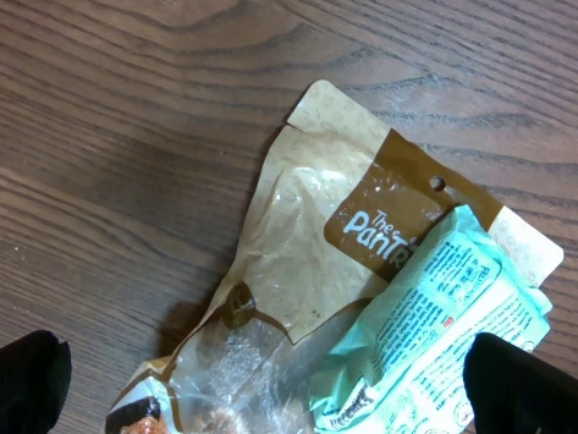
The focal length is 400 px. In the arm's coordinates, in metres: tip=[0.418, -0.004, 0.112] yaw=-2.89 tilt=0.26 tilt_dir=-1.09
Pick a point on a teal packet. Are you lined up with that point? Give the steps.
Teal packet: at (386, 386)
Where the gripper would land: (262, 248)
Offset right in the picture ≈ 0.055 m
Offset up in the picture ≈ -0.055 m
Picture right, in the arm's axes = (cos(yaw), sin(yaw)) = (cos(-2.89), sin(-2.89)) = (-0.969, -0.249)
Picture up, in the arm's axes = (-sin(yaw), cos(yaw)) = (0.249, -0.969)
Move = offset right * picture right + offset up * picture up = 0.055 * (-0.969, -0.249) + (-0.055) * (0.249, -0.969) = (-0.067, 0.040) m
Target = tip + move = (0.418, -0.004) + (-0.067, 0.040) = (0.351, 0.036) m
Distance to move = sqrt((-0.067)^2 + 0.040^2) = 0.078 m
Lined up (within 0.02 m)? 0.078 >= 0.02, so no
